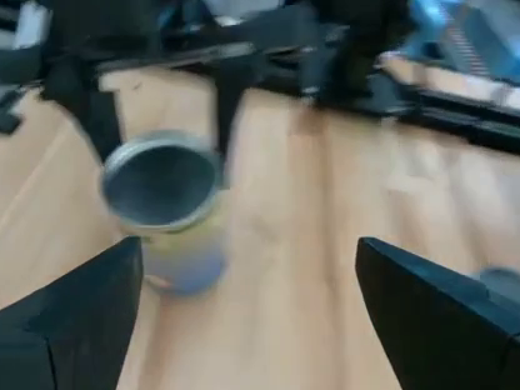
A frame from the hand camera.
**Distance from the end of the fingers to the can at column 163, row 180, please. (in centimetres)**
Something like 13.7 cm.

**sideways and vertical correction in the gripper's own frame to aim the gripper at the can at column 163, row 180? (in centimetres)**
Shift 4.3 cm left and 2.7 cm down.

